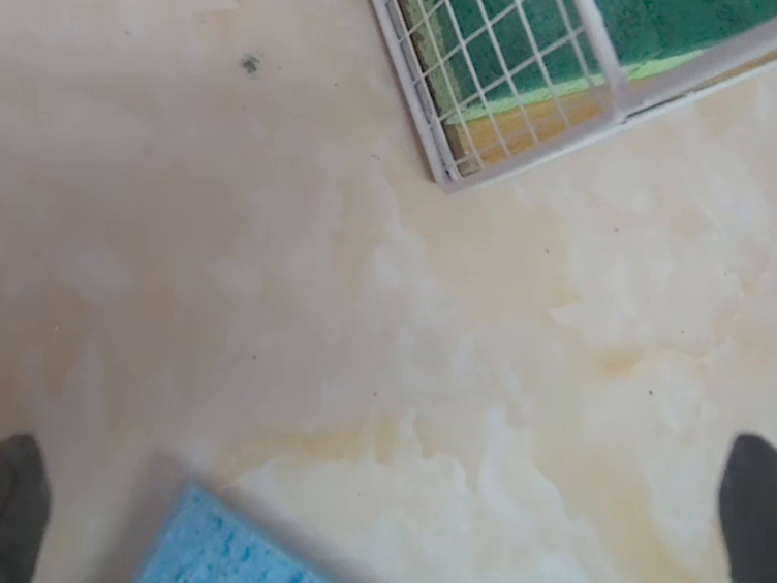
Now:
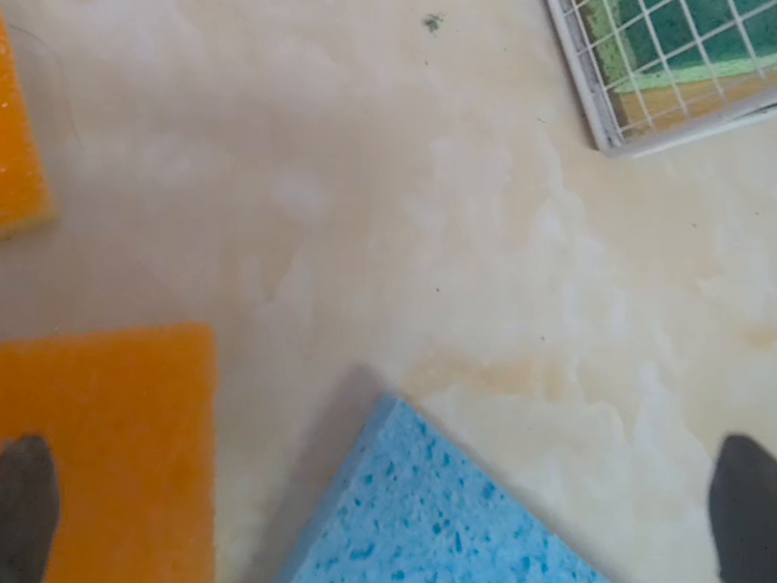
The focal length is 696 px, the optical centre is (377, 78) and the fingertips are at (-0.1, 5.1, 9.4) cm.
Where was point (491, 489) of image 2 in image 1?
[298, 577]
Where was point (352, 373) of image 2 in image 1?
[154, 462]
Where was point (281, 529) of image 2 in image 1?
out of view
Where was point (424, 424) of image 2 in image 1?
[221, 516]
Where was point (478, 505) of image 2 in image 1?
out of view
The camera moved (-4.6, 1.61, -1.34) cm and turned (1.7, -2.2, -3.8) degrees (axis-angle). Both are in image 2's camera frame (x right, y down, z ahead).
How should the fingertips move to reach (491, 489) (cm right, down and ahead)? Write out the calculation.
Same point in image 1: (298, 577)
Lens distortion: small
Without the rotation = (298, 577) rotated by (-1.7, 2.2, 3.8) degrees = (289, 601)
Shift in x = 289 - 491 = -202 px
Pixels from centre = 289 - 377 = -88 px
Depth = (focal length · move right - pixels from centre · move ahead) / shift = (696 · (-4.6) - (-88) · (-1.34)) / (-202) = (-3201.6 - 117.92) / (-202) = -3319.52 / (-202) = 16.4 cm
Right of the camera ≈ 2.7 cm
Down from the camera ≈ 9.1 cm
From the fingertips = (right, down, depth) - fingertips = (2.7, 9.1, 16.4) - (-0.1, 5.1, 9.4) = (2.8, 4.0, 7.0) cm
Would the fingertips close on that exact spot? no
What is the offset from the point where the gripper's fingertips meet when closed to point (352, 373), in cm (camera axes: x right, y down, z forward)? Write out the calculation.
Same point in image 1: (154, 462)
Lens distortion: small
Without the rotation = (154, 462) rotated by (-1.7, 2.2, 3.8) degrees = (154, 470)
Shift in x = 154 - 352 = -198 px
Pixels from centre = 154 - 377 = -223 px
Depth = (focal length · move right - pixels from centre · move ahead) / shift = (696 · (-4.6) - (-223) · (-1.34)) / (-198) = (-3201.6 - 298.82) / (-198) = -3500.42 / (-198) = 17.7 cm
Right of the camera ≈ -0.6 cm
Down from the camera ≈ 7.0 cm
From the fingertips = (right, down, depth) - fingertips = (-0.6, 7.0, 17.7) - (-0.1, 5.1, 9.4) = (-0.5, 1.9, 8.3) cm
Would the fingertips close on that exact spot? no
